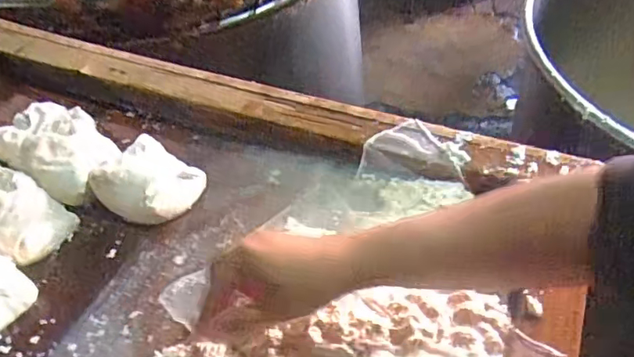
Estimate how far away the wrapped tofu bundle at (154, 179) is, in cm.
51.5
